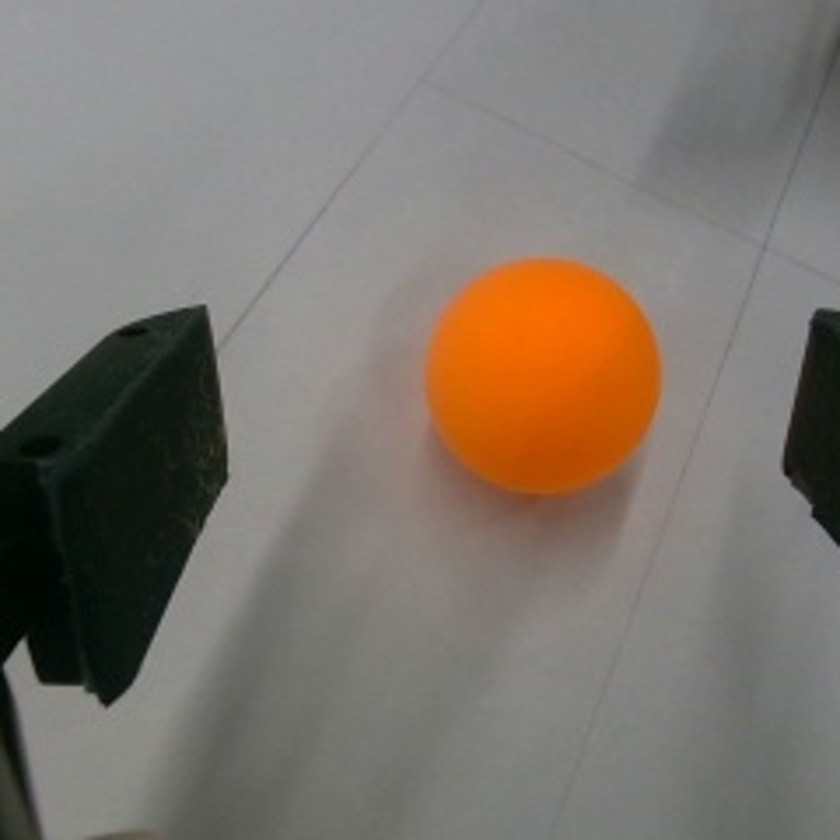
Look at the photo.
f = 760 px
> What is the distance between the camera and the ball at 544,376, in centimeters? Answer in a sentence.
In camera coordinates, the ball at 544,376 has a depth of 12 centimeters.
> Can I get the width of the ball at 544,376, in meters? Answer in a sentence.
The ball at 544,376 is approximately 0.04 meters in width.
